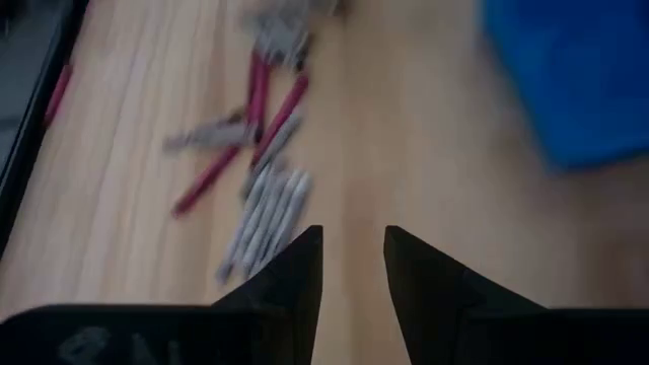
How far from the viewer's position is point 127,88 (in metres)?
0.367

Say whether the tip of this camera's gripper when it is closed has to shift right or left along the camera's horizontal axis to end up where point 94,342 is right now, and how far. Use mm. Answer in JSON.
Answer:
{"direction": "left", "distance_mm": 35}

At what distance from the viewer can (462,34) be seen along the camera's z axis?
23.3 centimetres

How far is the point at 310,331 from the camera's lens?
0.260 ft

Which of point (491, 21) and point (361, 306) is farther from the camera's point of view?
point (491, 21)

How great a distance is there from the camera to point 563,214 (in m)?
0.174

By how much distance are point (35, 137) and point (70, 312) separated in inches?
19.24

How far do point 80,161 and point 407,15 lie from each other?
1.183ft

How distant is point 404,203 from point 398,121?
0.196 ft

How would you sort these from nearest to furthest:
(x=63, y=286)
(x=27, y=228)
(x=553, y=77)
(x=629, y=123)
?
(x=629, y=123)
(x=553, y=77)
(x=63, y=286)
(x=27, y=228)

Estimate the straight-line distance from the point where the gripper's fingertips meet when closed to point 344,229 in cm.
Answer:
10.8

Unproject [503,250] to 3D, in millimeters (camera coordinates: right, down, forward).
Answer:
(97, 36, 179)

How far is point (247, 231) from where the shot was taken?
0.235 m

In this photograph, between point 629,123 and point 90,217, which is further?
point 90,217

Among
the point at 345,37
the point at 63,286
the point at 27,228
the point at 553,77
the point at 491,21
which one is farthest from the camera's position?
the point at 27,228

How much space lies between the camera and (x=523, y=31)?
21.5 cm

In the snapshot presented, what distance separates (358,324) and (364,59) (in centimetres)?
19.3

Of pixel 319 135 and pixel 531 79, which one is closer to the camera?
pixel 531 79

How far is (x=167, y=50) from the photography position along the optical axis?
36.3 cm

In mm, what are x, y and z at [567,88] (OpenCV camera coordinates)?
(143, -57, 193)

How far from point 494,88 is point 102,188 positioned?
35.6cm

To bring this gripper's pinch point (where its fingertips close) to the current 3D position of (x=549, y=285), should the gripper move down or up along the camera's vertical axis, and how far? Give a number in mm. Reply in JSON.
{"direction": "down", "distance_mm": 32}

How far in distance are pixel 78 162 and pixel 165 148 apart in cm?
12.7

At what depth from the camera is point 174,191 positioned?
11.24 inches

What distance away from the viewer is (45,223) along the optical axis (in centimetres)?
33.9

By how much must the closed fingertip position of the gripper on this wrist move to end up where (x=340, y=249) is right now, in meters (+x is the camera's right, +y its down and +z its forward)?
(-0.001, 0.023, 0.103)

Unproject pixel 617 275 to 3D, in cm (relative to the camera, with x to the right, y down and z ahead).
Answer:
(14.1, 4.4, 15.7)
